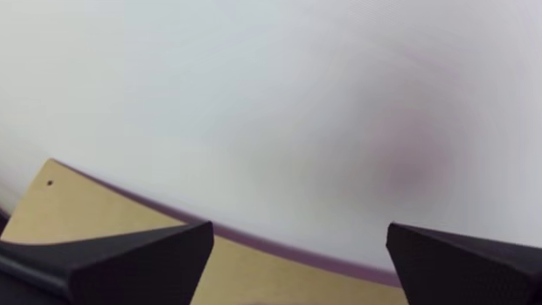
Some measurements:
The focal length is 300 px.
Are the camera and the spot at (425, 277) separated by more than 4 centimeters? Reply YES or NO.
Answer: YES.
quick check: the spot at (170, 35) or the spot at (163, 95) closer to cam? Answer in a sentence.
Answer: The spot at (170, 35) is in front.
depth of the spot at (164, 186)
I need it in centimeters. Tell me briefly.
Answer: 28.1 centimeters, roughly.
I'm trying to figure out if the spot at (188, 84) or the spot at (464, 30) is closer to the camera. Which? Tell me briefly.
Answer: The spot at (464, 30), it seems.
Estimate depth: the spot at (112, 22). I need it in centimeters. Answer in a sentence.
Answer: It's roughly 17.7 centimeters from the lens.
